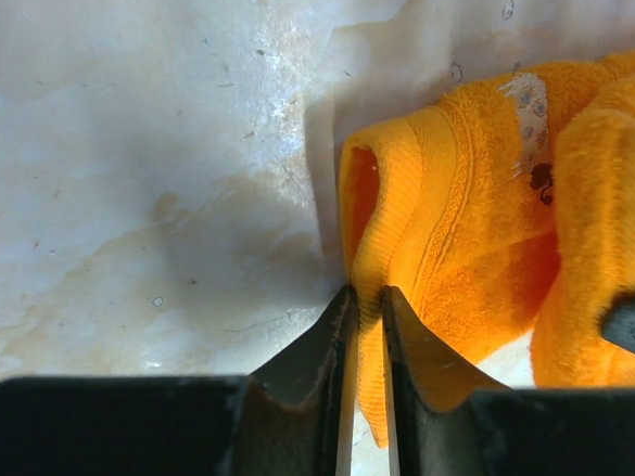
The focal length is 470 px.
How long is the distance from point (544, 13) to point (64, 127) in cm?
13.4

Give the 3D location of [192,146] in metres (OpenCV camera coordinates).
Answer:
(-0.027, -0.020, 0.108)

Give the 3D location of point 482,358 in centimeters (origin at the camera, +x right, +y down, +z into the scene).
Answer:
(7.0, 5.1, 19.0)

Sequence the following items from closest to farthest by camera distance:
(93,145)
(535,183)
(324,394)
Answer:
(324,394) < (93,145) < (535,183)

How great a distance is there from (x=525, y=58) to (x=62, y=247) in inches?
5.44

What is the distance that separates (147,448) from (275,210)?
3.77 inches

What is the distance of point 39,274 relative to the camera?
10.6 centimetres

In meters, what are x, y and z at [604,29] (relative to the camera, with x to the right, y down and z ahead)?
(0.100, -0.073, 0.152)

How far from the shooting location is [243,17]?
3.96 inches

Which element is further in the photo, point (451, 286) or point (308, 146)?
point (451, 286)

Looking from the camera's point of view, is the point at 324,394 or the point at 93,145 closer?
the point at 324,394

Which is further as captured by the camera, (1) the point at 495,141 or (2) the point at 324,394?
(1) the point at 495,141

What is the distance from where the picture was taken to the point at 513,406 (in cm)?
3.2

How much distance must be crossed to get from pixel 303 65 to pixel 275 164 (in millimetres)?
25

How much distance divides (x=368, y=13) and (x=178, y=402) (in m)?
0.10

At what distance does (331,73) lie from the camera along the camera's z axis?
115 millimetres

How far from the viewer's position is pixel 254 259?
0.13 m

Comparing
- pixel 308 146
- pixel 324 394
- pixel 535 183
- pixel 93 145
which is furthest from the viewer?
pixel 535 183

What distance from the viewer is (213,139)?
0.11 m

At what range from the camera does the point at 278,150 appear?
11.8cm

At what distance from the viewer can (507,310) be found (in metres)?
0.18

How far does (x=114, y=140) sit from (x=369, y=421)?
0.13m

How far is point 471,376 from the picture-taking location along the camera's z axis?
0.08 m
